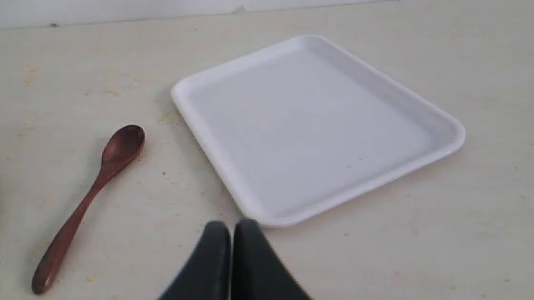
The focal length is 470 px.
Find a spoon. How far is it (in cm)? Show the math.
Location: (127, 141)
Edges: (31, 285), (137, 126)
Apparent size = sqrt((137 - 31)**2 + (285 - 126)**2) = 191 px
True size ~ 17.6 cm
Distance from the camera = focal length * true size / apparent size = 470 * 17.6 / 191 = 43.3 cm
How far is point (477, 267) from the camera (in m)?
0.30
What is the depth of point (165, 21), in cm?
72.8
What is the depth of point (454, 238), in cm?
31.8
